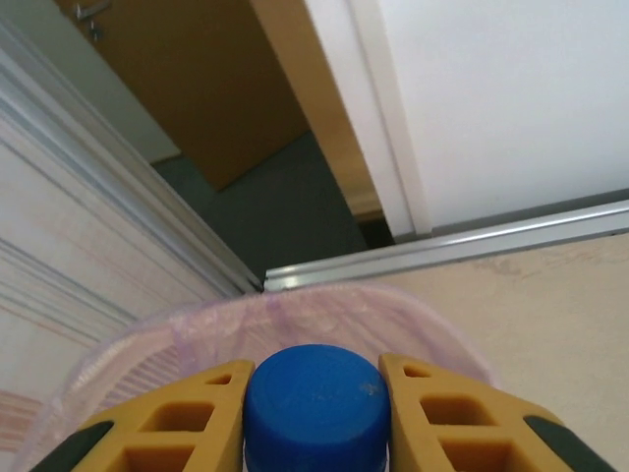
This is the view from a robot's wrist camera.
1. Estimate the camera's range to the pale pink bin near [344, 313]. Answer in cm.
19.2cm.
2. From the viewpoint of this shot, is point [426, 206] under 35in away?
Yes.
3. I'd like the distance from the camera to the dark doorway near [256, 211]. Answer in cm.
182.6cm.
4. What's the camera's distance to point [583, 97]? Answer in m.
0.423m.
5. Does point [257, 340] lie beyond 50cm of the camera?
No.
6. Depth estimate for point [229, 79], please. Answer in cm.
168.0cm.
